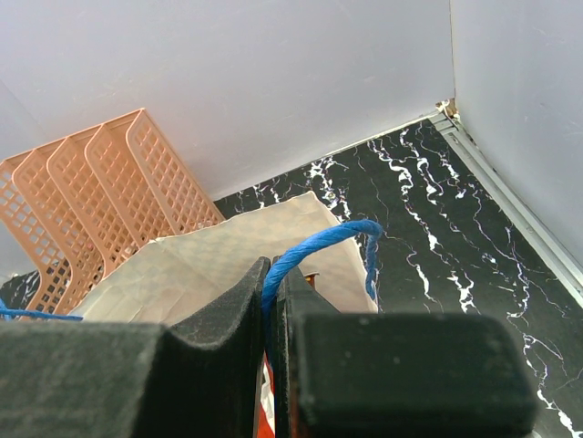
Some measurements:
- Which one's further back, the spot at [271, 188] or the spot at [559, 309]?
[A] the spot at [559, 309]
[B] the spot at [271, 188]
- [B] the spot at [271, 188]
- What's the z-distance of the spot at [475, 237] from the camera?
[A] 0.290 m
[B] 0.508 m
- [B] 0.508 m
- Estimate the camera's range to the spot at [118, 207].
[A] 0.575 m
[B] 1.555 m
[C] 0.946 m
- [A] 0.575 m
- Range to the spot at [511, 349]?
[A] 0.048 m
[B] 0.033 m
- [B] 0.033 m
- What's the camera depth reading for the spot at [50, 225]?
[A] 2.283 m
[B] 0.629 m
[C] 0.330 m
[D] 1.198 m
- [B] 0.629 m
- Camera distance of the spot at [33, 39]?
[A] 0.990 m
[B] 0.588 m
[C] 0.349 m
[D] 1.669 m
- [B] 0.588 m
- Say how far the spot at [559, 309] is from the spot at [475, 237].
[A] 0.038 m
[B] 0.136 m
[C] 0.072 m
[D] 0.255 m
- [B] 0.136 m
